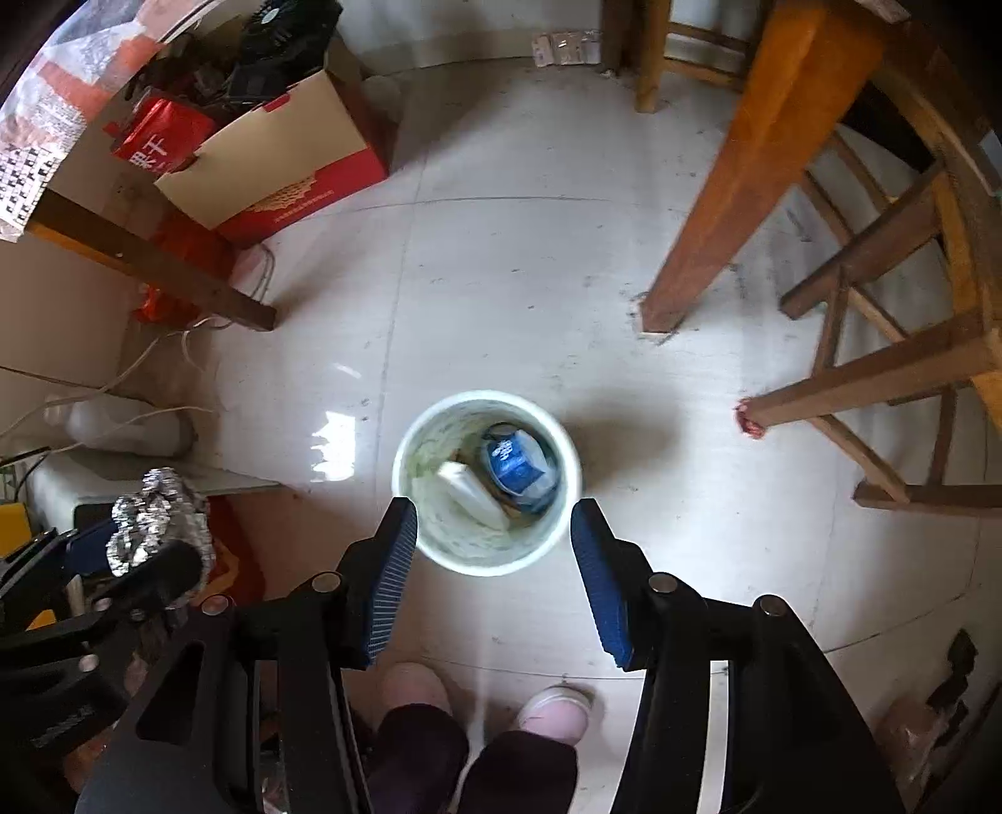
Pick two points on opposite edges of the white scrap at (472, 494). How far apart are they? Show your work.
True span ≈ 10.5 cm
Endpoints: (441, 464), (507, 528)
Span in the image = √((507 - 441)² + (528 - 464)²) = 92 px
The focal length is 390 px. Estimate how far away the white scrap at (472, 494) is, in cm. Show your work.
Depth = focal length × true span / span in the image = 390 × 10.5 / 92 = 44.5 cm
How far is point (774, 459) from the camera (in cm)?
46.7
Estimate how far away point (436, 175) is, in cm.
60.7
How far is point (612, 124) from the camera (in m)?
0.566
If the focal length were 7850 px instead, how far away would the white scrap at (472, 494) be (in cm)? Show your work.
Depth = focal length × true span / span in the image = 7850 × 10.5 / 92 = 895.9 cm
